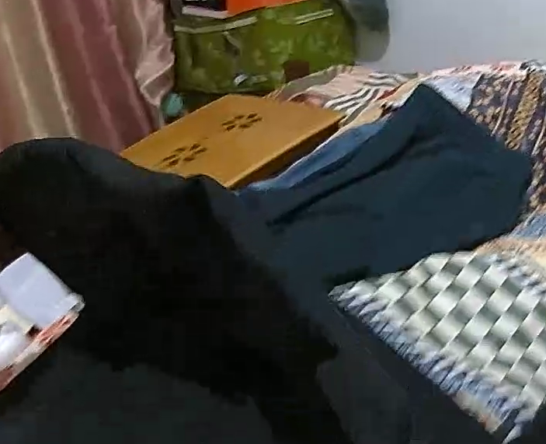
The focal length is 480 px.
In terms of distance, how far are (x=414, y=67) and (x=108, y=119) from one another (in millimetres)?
1104

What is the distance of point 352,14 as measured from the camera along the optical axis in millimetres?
1632

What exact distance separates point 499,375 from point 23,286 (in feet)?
2.586

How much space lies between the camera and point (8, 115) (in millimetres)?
1422

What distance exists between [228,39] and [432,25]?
0.689 m

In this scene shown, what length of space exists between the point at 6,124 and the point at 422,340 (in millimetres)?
1574

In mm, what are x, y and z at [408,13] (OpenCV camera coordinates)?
(431, -766, 1566)

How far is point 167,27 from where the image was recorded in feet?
5.911

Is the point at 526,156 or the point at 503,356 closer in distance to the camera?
the point at 503,356

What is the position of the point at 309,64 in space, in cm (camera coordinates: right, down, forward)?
(10.2, -55.1, 161.5)

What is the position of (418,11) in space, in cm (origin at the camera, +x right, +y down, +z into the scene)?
(45.5, -76.6, 153.4)

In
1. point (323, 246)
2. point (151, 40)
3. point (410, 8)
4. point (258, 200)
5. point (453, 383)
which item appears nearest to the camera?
point (453, 383)

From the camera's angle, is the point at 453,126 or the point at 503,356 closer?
the point at 503,356

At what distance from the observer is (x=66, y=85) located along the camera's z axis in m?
1.540

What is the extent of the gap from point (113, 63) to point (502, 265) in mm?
1639

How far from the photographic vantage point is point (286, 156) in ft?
2.550

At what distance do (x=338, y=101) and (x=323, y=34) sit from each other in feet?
2.519

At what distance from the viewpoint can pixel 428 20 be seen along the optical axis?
5.021 ft

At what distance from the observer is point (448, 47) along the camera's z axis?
152.7 centimetres

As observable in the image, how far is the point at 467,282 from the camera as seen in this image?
12.64 inches

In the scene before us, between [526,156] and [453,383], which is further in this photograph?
[526,156]

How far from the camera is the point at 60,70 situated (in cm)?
151.6

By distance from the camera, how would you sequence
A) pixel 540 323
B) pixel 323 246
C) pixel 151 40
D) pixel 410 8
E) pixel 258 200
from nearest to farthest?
pixel 540 323 < pixel 323 246 < pixel 258 200 < pixel 410 8 < pixel 151 40
